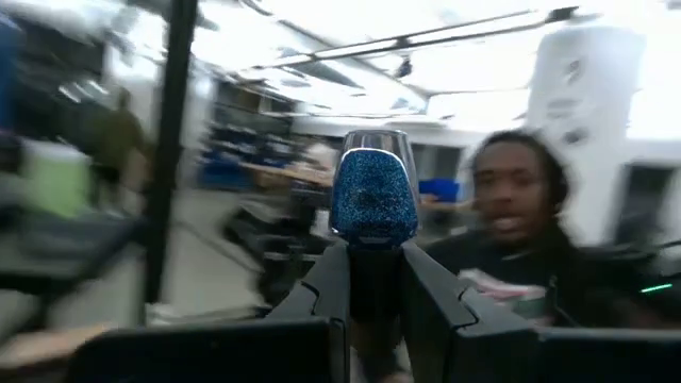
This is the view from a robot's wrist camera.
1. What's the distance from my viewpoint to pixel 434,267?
0.09 m
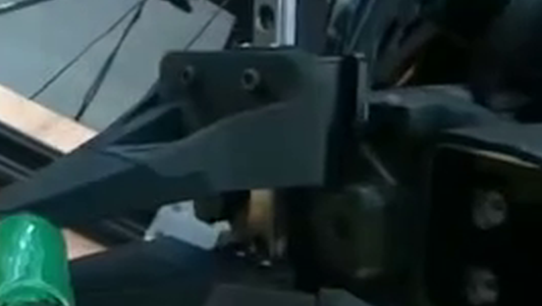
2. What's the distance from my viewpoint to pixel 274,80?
0.15 m
